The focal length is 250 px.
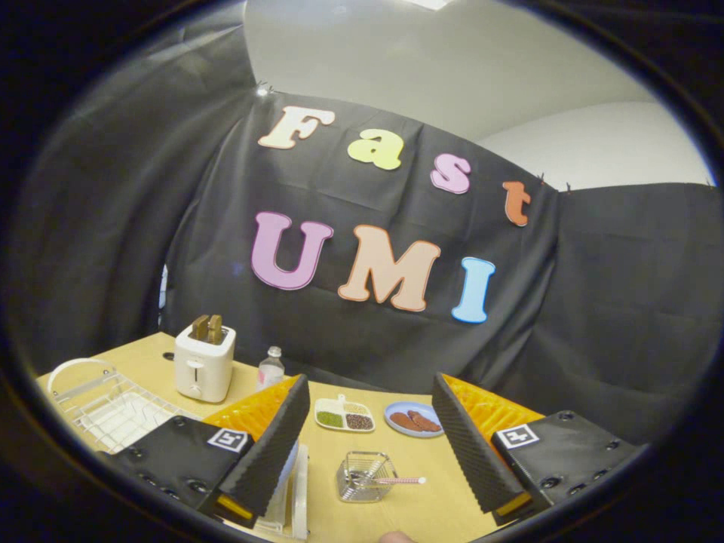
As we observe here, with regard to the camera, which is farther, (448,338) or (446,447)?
(448,338)

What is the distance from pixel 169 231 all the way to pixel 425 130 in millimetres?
1304

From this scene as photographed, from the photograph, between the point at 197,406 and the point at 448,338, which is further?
the point at 448,338

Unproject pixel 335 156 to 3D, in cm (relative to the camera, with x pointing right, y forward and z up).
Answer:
(-12.0, 95.3, 56.9)

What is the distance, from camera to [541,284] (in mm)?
975

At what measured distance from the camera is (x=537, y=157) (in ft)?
4.618

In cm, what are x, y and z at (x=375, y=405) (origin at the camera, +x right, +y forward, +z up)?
(3.8, 63.8, -46.0)

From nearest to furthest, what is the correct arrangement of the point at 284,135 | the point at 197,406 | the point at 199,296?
1. the point at 197,406
2. the point at 199,296
3. the point at 284,135

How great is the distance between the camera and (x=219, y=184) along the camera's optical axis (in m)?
0.870

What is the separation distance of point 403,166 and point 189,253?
100.4 cm

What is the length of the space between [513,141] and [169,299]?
3.004m

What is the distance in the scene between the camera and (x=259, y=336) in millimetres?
840

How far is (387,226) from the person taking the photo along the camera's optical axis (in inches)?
37.02

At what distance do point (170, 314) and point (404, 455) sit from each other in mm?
1042

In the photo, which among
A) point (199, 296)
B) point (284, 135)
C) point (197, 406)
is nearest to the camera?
point (197, 406)

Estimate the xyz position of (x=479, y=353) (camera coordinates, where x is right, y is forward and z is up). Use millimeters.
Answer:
(486, 891, -388)

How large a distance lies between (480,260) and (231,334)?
0.976 m

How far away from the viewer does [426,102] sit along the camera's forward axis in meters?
1.929

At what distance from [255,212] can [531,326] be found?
135.6 centimetres

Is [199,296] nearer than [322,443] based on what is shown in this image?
No

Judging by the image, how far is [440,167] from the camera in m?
1.018

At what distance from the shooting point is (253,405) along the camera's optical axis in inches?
3.82

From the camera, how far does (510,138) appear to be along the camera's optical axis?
183.6 cm
